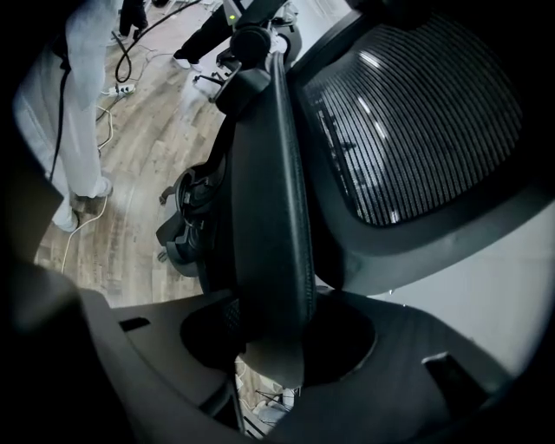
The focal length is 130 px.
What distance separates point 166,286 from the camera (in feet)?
2.08

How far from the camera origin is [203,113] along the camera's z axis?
1.02 meters

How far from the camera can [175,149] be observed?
31.52 inches

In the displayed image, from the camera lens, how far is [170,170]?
30.22 inches

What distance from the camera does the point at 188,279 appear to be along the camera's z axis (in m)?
0.77

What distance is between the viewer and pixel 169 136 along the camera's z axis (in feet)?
2.48

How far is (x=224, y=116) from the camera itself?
4.077ft
